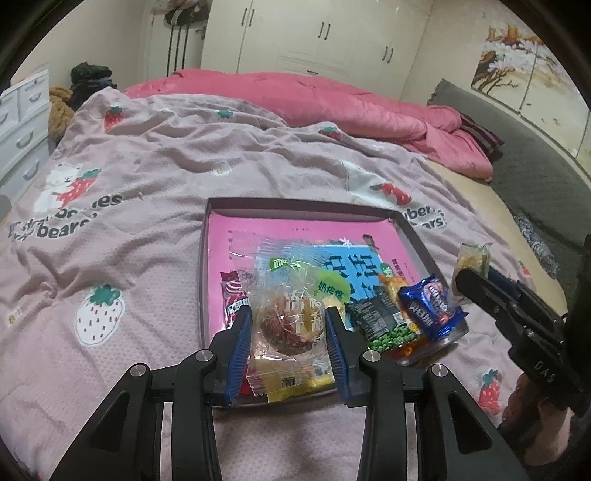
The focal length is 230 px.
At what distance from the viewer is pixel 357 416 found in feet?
0.531

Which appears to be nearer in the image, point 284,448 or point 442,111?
point 284,448

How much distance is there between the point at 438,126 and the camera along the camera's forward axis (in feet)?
3.433

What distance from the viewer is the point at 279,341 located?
10.2 centimetres

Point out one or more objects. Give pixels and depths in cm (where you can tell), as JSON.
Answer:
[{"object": "blue packet", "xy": [430, 307], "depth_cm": 19.8}, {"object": "grey headboard", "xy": [535, 158]}, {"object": "red packet", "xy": [231, 302], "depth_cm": 18.7}, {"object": "green pea packet", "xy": [384, 327], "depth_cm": 19.4}, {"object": "pink quilt", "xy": [332, 107], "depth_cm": 59.9}, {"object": "yellow-green cake", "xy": [472, 255], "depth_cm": 12.3}]

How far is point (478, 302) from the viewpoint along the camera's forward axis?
0.365 ft

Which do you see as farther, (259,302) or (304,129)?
(304,129)

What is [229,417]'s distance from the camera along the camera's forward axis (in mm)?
140

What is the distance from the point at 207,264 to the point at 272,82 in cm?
69.4

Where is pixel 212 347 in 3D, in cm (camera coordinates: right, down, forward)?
(-3.2, 3.8, 8.4)

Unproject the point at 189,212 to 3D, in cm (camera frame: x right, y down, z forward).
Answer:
(-12.9, -5.2, 26.6)

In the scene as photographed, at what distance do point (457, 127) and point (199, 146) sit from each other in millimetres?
1662

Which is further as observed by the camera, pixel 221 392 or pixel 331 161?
pixel 331 161

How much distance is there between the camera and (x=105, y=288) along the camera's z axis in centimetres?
18.3

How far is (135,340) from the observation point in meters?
0.157

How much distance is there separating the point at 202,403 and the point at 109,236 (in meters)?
0.240

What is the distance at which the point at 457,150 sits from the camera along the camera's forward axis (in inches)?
35.38

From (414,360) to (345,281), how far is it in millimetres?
119
